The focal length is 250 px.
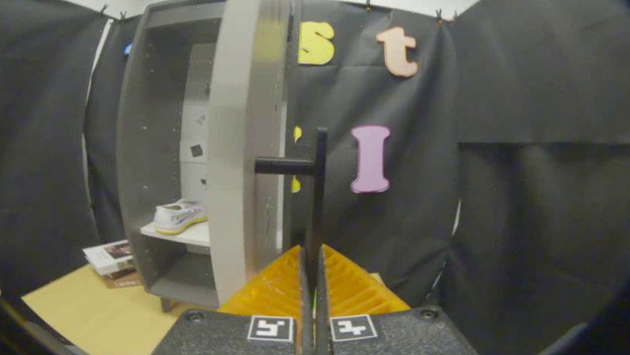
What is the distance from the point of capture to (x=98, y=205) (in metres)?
0.900

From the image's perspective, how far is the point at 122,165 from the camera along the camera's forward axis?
0.409 m

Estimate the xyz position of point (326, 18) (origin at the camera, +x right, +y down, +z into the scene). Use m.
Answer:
(0.062, -0.818, 0.891)

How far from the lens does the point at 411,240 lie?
1005 mm

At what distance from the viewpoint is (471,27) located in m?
0.693

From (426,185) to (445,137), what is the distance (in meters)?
0.245

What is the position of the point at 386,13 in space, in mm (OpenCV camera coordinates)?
(361, -877, 883)

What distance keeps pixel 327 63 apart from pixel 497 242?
42.36 inches

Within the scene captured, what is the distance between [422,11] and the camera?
0.889 m

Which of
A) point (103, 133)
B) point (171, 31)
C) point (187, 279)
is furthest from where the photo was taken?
point (103, 133)

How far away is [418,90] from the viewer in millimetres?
905

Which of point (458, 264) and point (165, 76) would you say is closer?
point (165, 76)

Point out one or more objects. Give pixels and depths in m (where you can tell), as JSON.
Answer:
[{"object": "white shelf", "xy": [186, 234], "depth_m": 0.514}, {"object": "black bar handle", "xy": [318, 179]}, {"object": "grey shoe cabinet", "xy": [151, 124], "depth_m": 0.516}, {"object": "tan floor", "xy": [97, 320]}]

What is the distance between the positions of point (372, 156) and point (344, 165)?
0.396 feet

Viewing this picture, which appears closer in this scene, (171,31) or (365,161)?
(171,31)

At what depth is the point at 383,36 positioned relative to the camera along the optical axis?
34.96 inches

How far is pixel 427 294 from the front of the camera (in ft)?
3.350

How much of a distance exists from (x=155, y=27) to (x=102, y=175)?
3.083 ft
